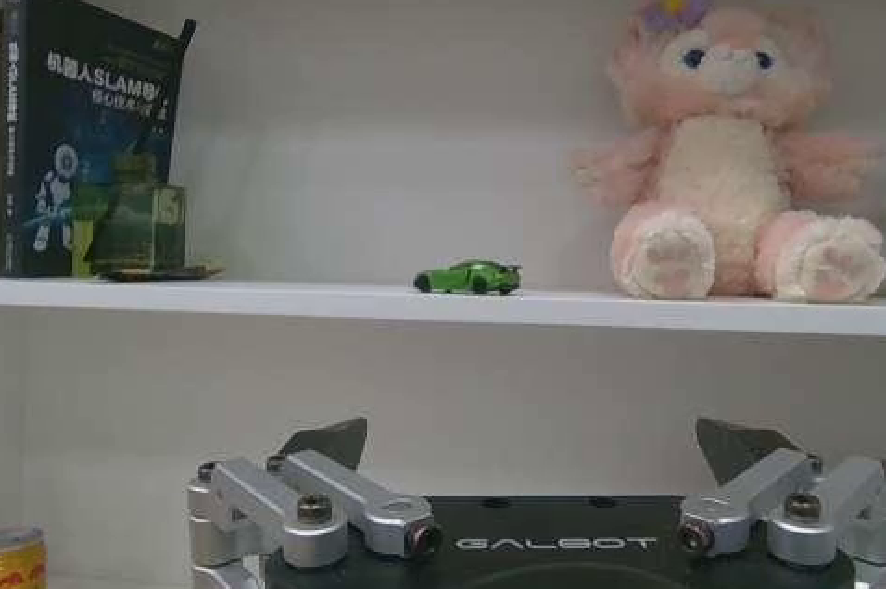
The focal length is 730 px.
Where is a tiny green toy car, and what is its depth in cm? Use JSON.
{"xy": [466, 278], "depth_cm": 52.0}
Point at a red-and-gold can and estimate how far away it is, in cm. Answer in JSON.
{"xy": [4, 584], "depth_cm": 67.0}
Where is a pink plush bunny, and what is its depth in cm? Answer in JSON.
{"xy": [723, 152], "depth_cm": 58.2}
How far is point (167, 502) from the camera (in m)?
0.801
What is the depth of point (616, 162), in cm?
59.4
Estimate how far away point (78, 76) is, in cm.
67.1
